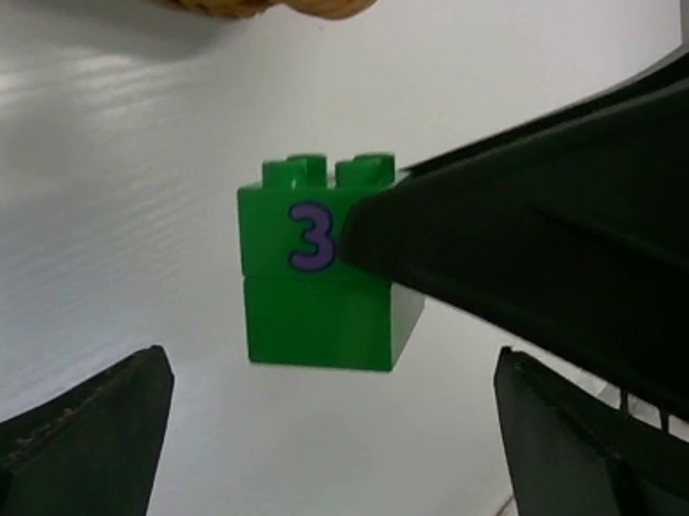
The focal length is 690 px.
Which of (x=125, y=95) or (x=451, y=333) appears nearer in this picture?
(x=125, y=95)

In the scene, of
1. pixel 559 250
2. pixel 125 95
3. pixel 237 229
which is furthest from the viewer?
pixel 237 229

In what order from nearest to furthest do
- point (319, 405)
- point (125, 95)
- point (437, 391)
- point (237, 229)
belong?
point (125, 95) < point (237, 229) < point (319, 405) < point (437, 391)

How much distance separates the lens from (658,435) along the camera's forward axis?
0.095m

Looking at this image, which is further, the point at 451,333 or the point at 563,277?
the point at 451,333

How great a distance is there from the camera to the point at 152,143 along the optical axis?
25.2 centimetres

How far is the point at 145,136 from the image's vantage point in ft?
0.818

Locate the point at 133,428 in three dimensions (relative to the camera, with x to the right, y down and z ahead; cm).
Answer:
(-3.9, 3.2, 12.7)

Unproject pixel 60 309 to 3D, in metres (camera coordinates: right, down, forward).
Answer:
(-0.094, 0.017, 0.230)

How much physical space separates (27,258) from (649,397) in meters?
0.187

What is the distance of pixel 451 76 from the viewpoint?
38.0 cm

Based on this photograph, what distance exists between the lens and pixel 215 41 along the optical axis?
0.269 metres

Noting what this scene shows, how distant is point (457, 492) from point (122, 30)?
0.308m

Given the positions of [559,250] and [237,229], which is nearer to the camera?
[559,250]

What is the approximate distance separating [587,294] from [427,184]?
0.036 metres

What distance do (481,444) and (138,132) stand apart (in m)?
0.284

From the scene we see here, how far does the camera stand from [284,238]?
143 millimetres

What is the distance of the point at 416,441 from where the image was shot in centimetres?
37.5

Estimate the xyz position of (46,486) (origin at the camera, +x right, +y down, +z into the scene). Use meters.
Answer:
(-0.040, 0.031, 0.093)

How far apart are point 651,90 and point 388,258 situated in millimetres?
71

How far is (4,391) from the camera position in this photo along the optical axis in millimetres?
219

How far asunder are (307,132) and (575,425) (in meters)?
0.228

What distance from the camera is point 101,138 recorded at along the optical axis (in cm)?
23.8
